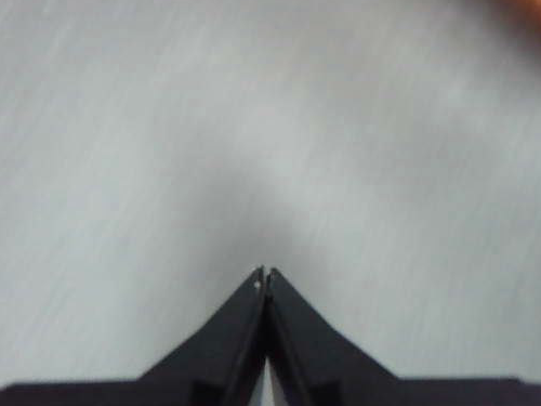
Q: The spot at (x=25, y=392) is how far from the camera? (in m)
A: 0.056 meters
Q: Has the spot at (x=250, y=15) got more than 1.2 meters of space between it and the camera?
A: no
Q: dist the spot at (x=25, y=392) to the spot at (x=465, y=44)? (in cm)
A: 45.4 centimeters
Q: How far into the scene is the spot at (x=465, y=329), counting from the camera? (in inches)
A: 12.8 inches
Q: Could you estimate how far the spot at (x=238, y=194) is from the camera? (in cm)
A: 39.7 centimeters
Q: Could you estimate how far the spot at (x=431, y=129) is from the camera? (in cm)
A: 39.9 centimeters
